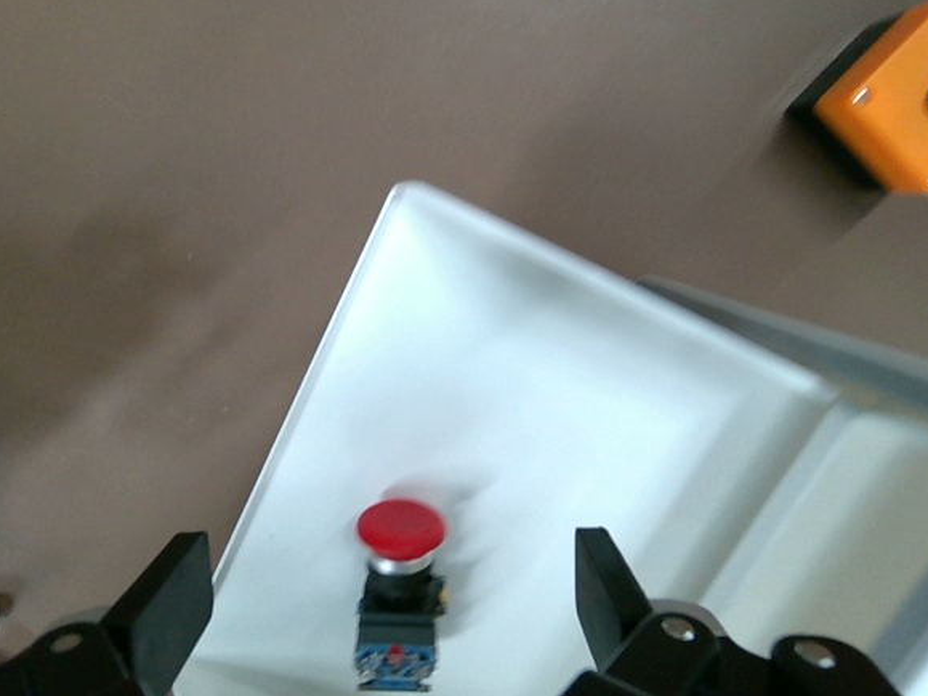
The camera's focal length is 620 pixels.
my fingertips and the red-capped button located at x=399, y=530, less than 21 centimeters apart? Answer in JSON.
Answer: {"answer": true}
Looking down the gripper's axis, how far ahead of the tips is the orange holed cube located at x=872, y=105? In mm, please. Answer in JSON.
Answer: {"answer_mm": 184}
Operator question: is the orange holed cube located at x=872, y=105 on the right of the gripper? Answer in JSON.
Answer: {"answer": true}
